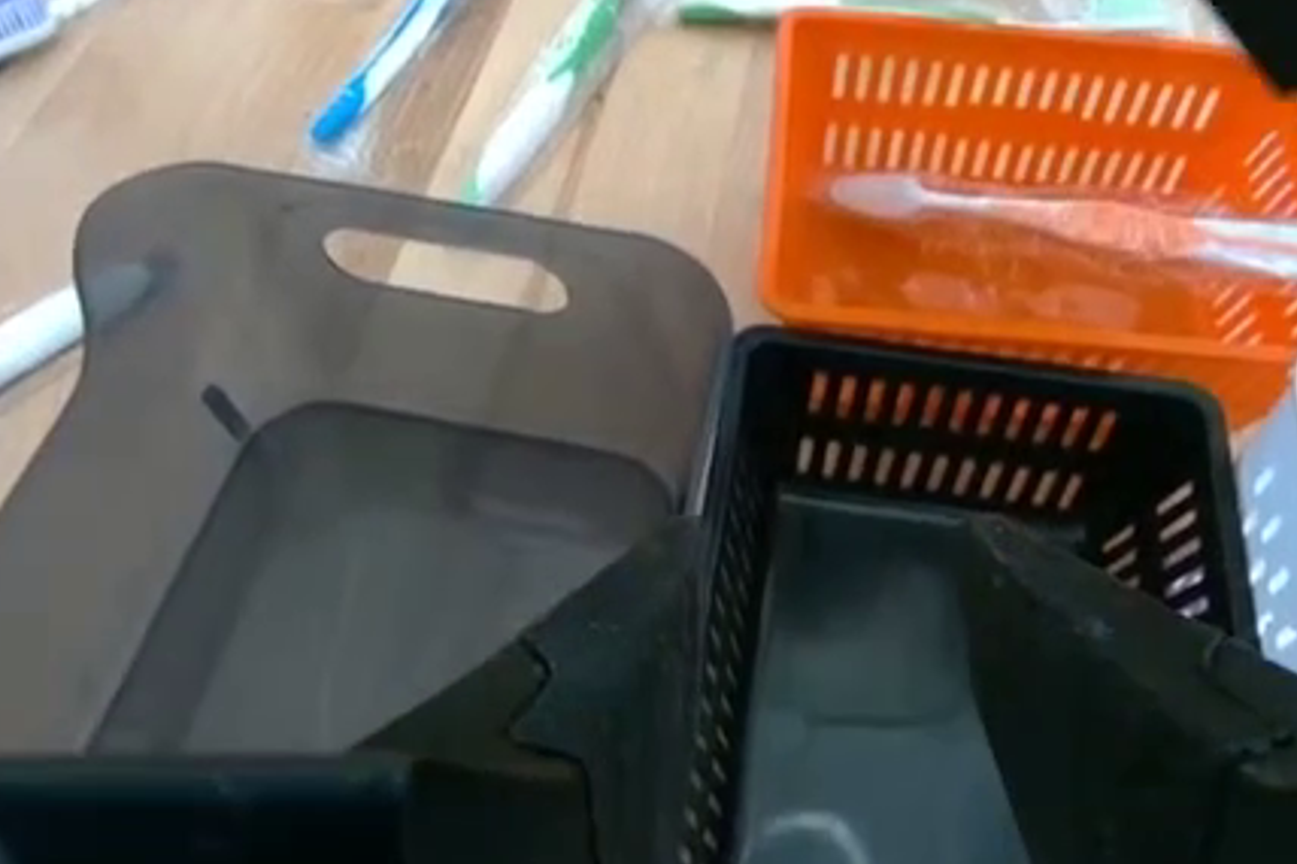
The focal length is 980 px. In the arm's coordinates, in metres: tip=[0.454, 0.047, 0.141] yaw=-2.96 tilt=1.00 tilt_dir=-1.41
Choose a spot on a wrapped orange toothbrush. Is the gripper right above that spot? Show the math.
Wrapped orange toothbrush: pixel (1186, 231)
Spot straight below the gripper: (761, 833)
Gap right in the image: about 0.114 m
Gap up in the image: about 0.140 m
Image right, in the arm's axes = (cos(yaw), sin(yaw)) = (cos(-2.96), sin(-2.96)) = (-0.984, -0.181)
Image up, in the arm's axes = (-sin(yaw), cos(yaw)) = (0.181, -0.984)
Move = gap right * image right + gap up * image up = 0.114 * (-0.984, -0.181) + 0.140 * (0.181, -0.984) = (-0.087, -0.158) m
New position = tip + move = (0.454, 0.047) + (-0.087, -0.158) = (0.367, -0.111) m
Length of the move = sqrt((-0.087)^2 + (-0.158)^2) = 0.180 m
Lined up (within 0.02 m)? 0.180 >= 0.02, so no
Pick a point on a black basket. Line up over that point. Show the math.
Black basket: pixel (971, 462)
Spot straight below the gripper: (761, 833)
Gap right in the image: about 0.053 m
Gap up in the image: about 0.084 m
Image right, in the arm's axes = (cos(yaw), sin(yaw)) = (cos(-2.96), sin(-2.96)) = (-0.984, -0.181)
Image up, in the arm's axes = (-sin(yaw), cos(yaw)) = (0.181, -0.984)
Move = gap right * image right + gap up * image up = 0.053 * (-0.984, -0.181) + 0.084 * (0.181, -0.984) = (-0.037, -0.092) m
New position = tip + move = (0.454, 0.047) + (-0.037, -0.092) = (0.417, -0.045) m
Length of the move = sqrt((-0.037)^2 + (-0.092)^2) = 0.099 m
Already lined up (within 0.02 m)? 0.099 >= 0.02, so no
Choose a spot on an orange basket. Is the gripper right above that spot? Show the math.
Orange basket: pixel (1046, 137)
Spot straight below the gripper: (761, 833)
Gap right in the image: about 0.091 m
Gap up in the image: about 0.195 m
Image right, in the arm's axes = (cos(yaw), sin(yaw)) = (cos(-2.96), sin(-2.96)) = (-0.984, -0.181)
Image up, in the arm's axes = (-sin(yaw), cos(yaw)) = (0.181, -0.984)
Move = gap right * image right + gap up * image up = 0.091 * (-0.984, -0.181) + 0.195 * (0.181, -0.984) = (-0.054, -0.208) m
New position = tip + move = (0.454, 0.047) + (-0.054, -0.208) = (0.400, -0.161) m
Length of the move = sqrt((-0.054)^2 + (-0.208)^2) = 0.215 m
Lined up (within 0.02 m)? 0.215 >= 0.02, so no
